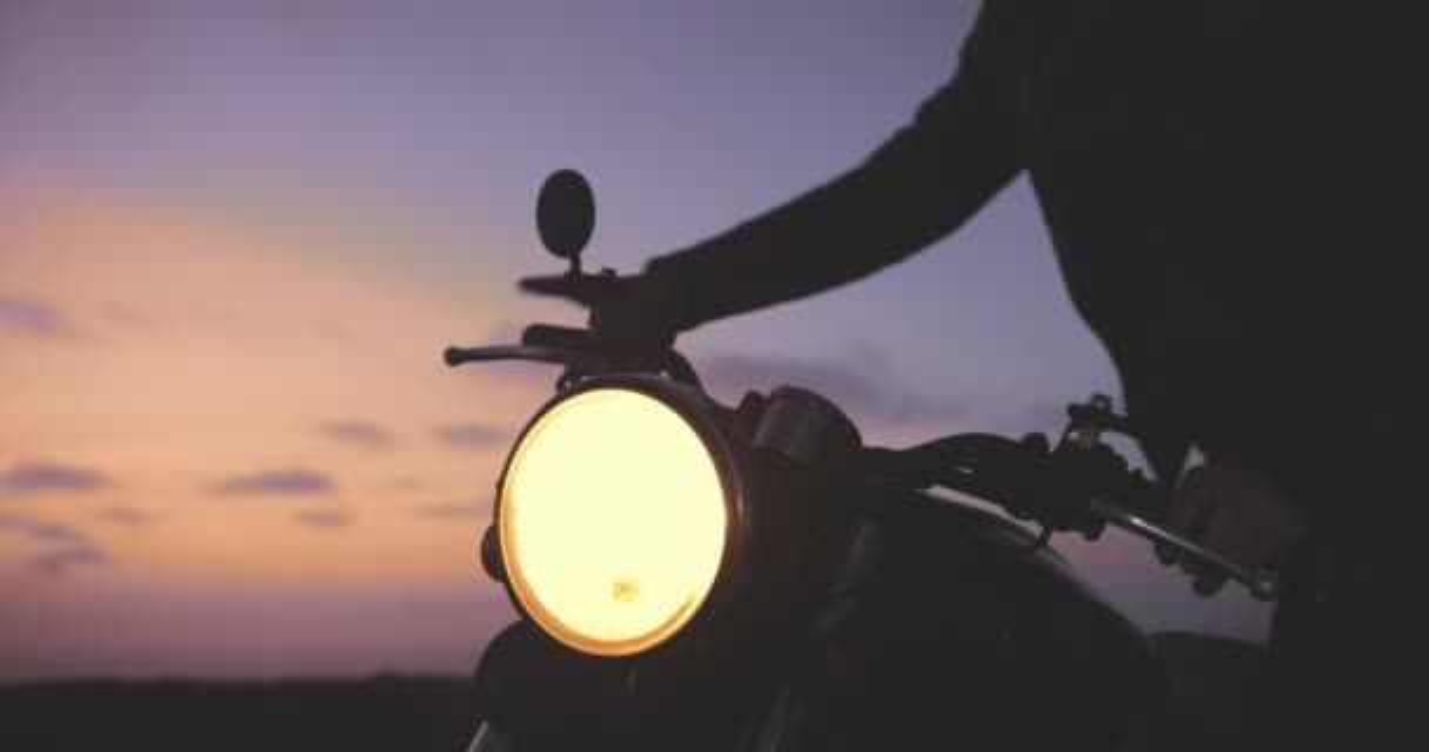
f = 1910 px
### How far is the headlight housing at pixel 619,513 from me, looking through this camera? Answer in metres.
approximately 1.3 m

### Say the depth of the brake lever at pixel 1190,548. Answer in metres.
approximately 1.2 m

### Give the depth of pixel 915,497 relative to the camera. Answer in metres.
approximately 1.4 m

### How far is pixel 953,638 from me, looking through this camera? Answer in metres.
approximately 1.3 m

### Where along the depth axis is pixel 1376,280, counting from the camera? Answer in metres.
approximately 1.4 m

